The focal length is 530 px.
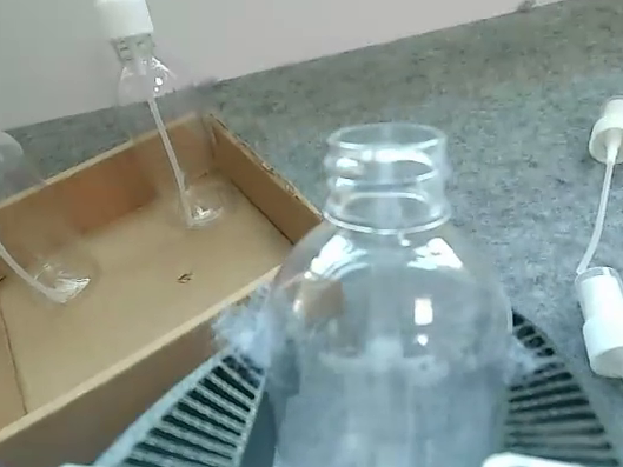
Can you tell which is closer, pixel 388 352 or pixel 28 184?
pixel 388 352

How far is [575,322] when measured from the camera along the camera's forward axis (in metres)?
0.22

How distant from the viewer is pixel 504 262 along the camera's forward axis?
25.2 cm

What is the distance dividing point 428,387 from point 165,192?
22.7 cm

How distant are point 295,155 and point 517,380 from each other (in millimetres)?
261

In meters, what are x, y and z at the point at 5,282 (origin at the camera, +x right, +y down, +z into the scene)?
(-0.172, 0.028, 0.302)

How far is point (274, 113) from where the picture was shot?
38.8 centimetres

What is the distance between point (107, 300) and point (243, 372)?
192 mm

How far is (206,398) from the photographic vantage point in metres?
0.10

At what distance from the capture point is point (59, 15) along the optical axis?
0.39 metres

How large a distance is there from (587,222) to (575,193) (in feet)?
0.07

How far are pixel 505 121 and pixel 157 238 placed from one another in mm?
223

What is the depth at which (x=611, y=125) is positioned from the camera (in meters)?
0.28

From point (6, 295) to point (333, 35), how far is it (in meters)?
0.30

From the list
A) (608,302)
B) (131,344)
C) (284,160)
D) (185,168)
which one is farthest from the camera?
(284,160)

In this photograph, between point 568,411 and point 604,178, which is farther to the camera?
point 604,178

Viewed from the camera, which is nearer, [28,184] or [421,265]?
[421,265]

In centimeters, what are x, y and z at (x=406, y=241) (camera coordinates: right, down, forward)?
(1.8, 0.2, 9.9)

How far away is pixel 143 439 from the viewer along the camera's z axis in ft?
0.30

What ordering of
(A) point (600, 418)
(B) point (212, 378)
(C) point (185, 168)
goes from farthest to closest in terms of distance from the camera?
(C) point (185, 168) → (B) point (212, 378) → (A) point (600, 418)

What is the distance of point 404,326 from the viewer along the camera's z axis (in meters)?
0.10

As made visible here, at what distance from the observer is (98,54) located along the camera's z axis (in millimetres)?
415

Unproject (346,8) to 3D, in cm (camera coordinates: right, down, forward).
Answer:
(2.7, -17.4, 41.5)
